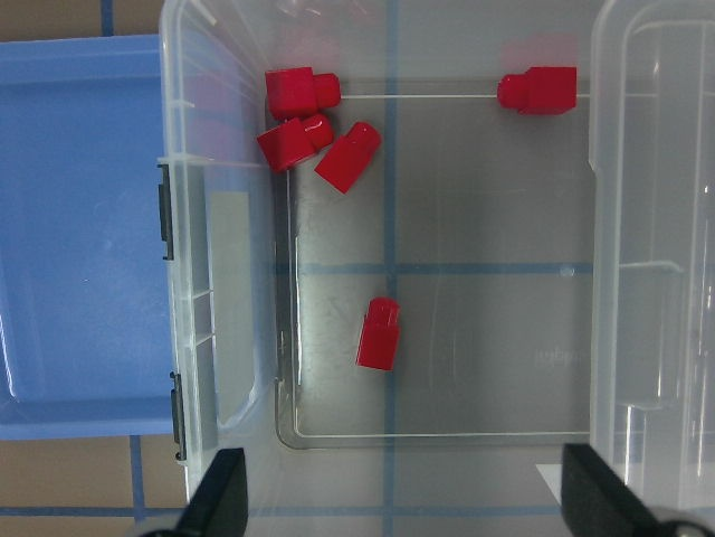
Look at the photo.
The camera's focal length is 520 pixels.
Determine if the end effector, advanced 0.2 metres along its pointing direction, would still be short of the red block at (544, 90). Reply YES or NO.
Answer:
YES.
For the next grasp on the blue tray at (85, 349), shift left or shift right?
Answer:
Left, as far as I can tell.
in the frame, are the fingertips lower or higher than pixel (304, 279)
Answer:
The fingertips are lower in the frame.
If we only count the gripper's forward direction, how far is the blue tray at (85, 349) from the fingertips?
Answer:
Looks like 0.30 metres.
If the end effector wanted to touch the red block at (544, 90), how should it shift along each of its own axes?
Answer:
Move 0.13 metres to the right, 0.17 metres up and 0.27 metres forward.
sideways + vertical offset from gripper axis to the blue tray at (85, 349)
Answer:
To line the gripper up with the blue tray at (85, 349) in its own frame, it should move 0.26 metres to the left and 0.05 metres down.
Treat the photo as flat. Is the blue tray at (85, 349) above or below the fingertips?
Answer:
The blue tray at (85, 349) appears above the fingertips in the photo.
